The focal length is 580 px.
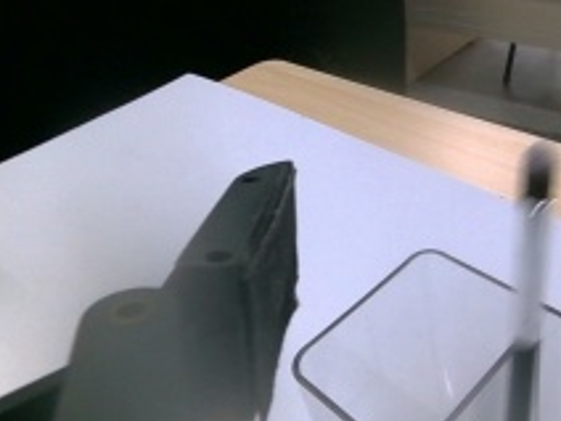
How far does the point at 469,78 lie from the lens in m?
1.907

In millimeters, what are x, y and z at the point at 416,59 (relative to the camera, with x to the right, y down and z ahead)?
(470, -520, 1906)

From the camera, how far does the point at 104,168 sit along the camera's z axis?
49.6 centimetres

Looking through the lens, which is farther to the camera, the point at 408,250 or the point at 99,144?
the point at 99,144

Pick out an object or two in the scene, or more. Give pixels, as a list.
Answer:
- thin dark stick [525,303]

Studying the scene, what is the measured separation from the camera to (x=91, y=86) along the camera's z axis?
1070 mm

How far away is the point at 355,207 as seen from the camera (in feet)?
1.228

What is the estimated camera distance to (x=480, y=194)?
355 mm

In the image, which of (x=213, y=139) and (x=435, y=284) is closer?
(x=435, y=284)

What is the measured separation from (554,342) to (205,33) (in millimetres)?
1171

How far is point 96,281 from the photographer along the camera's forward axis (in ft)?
1.245

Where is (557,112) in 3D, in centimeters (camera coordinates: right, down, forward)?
(83.9, -29.6, 161.8)

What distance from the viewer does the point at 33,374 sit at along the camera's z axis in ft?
1.086

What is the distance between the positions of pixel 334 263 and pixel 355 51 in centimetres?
113.4

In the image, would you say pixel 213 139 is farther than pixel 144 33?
No

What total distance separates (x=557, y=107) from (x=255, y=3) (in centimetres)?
97.6

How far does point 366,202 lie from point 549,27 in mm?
1297

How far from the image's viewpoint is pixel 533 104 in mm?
1686
